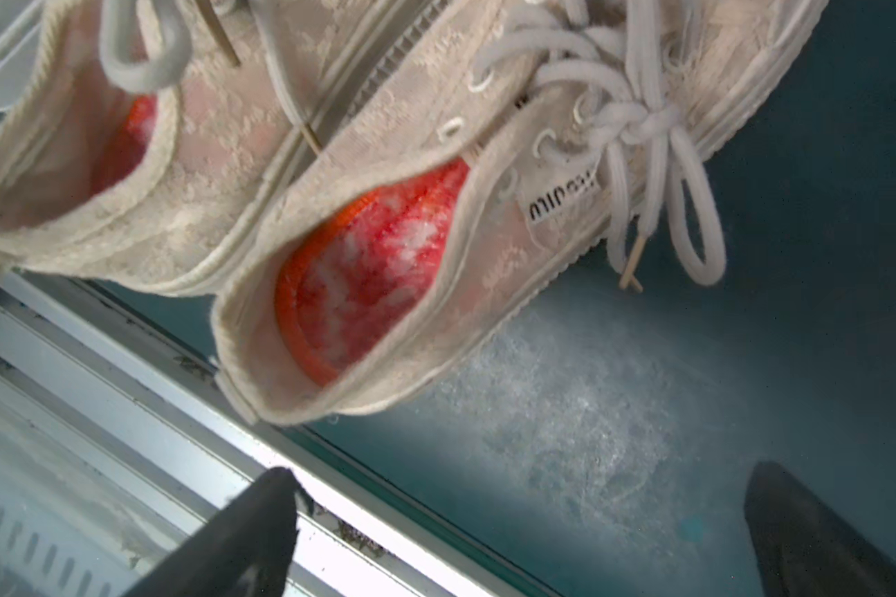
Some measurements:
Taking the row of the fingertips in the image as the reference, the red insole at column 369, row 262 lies above it.
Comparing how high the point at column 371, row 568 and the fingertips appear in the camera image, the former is lower.
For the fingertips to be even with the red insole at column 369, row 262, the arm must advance 5.5 centimeters.
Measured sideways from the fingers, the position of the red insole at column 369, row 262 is 4.0 centimeters to the left.
